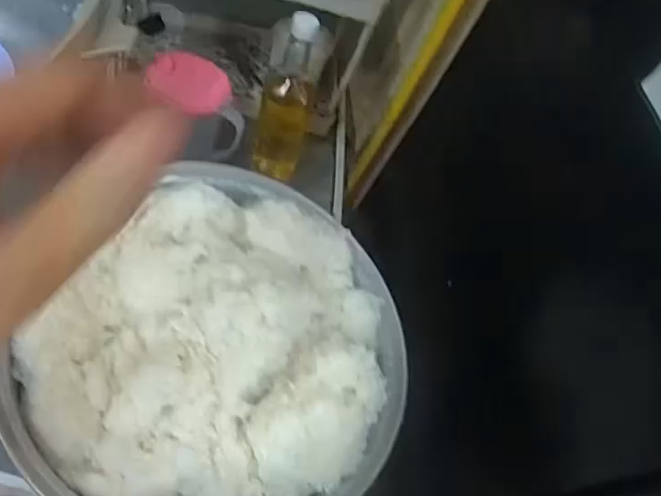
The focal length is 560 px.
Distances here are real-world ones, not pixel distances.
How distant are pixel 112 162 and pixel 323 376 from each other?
12.39 inches

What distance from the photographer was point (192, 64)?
2.198 feet

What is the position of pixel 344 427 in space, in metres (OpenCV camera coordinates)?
(0.015, 0.131, 0.405)

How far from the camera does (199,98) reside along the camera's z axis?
0.676m

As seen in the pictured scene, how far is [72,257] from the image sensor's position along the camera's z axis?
5.12 inches

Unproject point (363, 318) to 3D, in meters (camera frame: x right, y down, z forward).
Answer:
(0.030, 0.062, 0.499)

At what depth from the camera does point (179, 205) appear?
0.461 meters

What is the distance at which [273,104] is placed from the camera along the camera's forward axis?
71.5 centimetres

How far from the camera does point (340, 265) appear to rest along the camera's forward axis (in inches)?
19.93

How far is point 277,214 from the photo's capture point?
48.0 cm

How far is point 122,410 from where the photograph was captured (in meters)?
0.372

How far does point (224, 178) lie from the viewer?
52.6 centimetres

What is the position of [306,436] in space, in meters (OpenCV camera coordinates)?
(-0.014, 0.140, 0.405)
